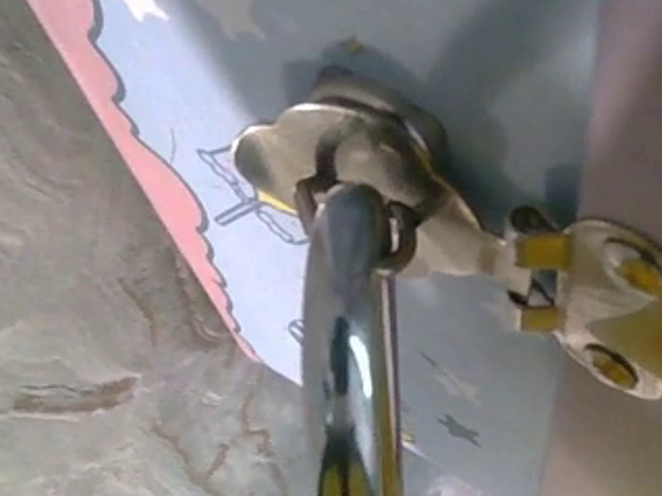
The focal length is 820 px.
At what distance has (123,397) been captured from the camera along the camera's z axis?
0.450ft

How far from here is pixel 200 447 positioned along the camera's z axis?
0.165 meters

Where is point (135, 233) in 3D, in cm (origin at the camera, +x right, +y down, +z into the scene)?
(-2.9, -0.2, 12.1)

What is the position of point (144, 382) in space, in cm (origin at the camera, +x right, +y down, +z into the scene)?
(-3.2, 2.3, 14.0)

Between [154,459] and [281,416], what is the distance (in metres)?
0.041

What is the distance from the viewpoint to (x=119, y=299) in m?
0.125

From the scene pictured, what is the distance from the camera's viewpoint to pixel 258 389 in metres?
0.173

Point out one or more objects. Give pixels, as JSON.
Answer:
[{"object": "ring", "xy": [401, 235]}, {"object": "silvery shackle", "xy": [353, 372]}]

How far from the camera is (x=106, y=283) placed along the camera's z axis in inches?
4.77

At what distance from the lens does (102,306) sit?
0.123 metres

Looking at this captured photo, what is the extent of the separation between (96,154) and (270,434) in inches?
3.86

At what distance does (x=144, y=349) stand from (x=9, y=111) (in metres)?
0.052

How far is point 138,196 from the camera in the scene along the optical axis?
118 millimetres

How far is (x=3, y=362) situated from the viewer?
112 millimetres

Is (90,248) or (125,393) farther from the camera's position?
(125,393)
